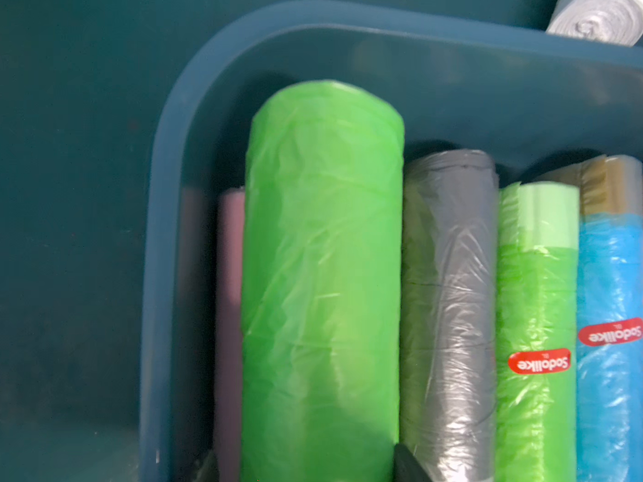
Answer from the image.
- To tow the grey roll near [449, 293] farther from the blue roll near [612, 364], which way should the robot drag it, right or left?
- Left.
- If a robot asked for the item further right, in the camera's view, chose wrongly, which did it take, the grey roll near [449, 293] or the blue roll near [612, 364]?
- The grey roll.
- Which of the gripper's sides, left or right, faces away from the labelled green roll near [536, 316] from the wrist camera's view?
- Left.
